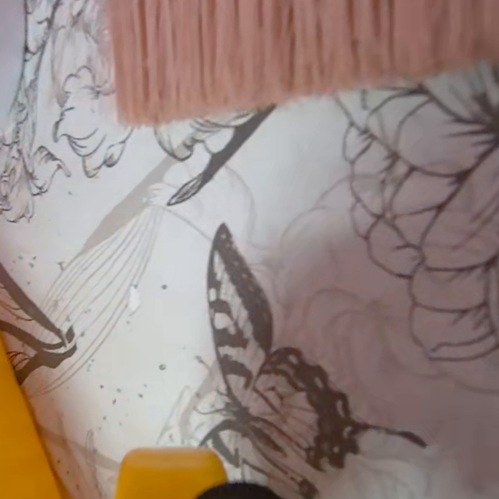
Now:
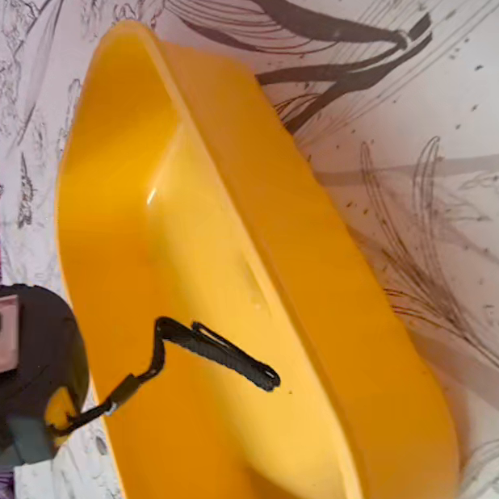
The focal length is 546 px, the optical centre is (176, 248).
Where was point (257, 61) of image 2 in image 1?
out of view
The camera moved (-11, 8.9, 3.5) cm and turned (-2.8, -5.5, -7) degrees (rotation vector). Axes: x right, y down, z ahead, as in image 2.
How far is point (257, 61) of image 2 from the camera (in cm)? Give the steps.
Match in image 1: out of view, so can't triangulate
Depth ~ 26.4 cm
